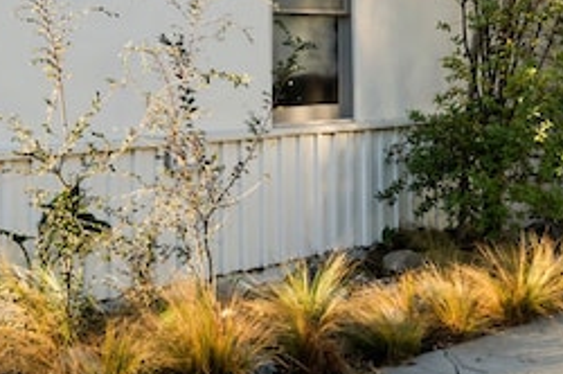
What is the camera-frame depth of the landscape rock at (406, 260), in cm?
657.8
